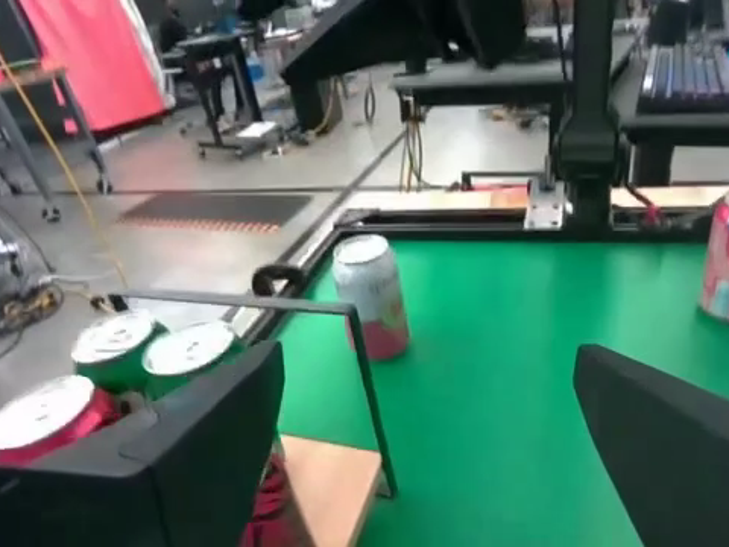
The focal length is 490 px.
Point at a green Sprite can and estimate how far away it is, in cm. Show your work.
Pixel: (201, 347)
Endpoints: (147, 374), (231, 329)
Apparent span = √((231 − 147)² + (374 − 329)²) = 95 px
Actual span ≈ 5.5 cm
Depth = focal length × actual span ÷ apparent span = 490 × 5.5 ÷ 95 = 28.4 cm
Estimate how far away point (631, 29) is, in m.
1.147
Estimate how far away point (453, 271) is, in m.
0.643
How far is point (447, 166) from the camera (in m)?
3.259
